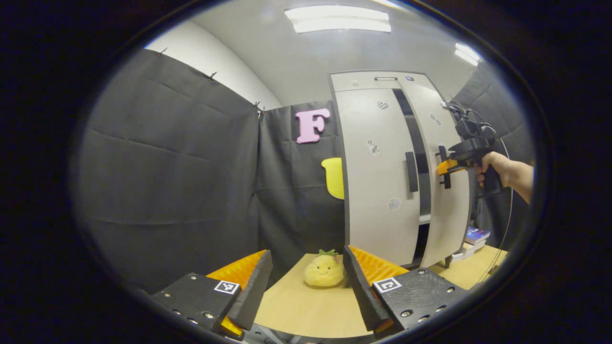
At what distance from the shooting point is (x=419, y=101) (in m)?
0.439

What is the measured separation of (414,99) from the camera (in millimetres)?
450

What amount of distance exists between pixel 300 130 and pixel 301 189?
57.7cm

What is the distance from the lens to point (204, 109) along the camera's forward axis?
76.0 centimetres

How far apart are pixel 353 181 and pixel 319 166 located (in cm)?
67.7

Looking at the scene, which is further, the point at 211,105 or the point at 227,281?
the point at 211,105

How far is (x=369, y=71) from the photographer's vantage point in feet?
1.831

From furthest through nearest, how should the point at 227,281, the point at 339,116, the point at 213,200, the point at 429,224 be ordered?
the point at 213,200, the point at 339,116, the point at 429,224, the point at 227,281

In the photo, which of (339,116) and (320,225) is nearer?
(339,116)

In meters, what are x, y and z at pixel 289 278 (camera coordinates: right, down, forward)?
(-0.081, 0.608, 0.619)

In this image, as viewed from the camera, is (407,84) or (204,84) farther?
(204,84)

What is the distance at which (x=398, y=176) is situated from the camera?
475 mm

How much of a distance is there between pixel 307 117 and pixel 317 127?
16.4 cm

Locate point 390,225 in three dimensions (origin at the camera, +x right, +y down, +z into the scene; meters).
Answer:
(0.307, 0.205, 0.460)

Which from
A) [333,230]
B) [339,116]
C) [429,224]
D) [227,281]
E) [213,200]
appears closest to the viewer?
[227,281]

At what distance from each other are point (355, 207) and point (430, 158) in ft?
1.152

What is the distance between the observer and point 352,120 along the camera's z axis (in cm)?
55.2

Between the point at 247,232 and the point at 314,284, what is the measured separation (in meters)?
0.673

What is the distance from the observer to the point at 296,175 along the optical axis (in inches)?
47.52

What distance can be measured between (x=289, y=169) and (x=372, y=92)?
880mm

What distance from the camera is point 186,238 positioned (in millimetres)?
562

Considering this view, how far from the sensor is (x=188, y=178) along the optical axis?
653 millimetres

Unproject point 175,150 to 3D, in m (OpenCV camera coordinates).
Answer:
(-0.682, -0.147, 0.579)
